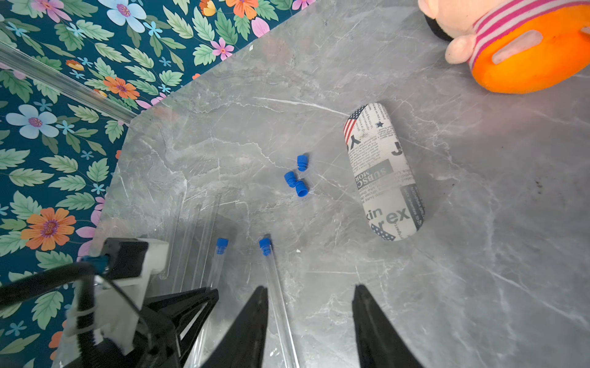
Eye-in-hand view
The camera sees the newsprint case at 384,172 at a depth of 8.5 inches.
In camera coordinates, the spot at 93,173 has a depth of 25.9 inches.
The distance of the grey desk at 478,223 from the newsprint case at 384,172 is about 3.8 inches.
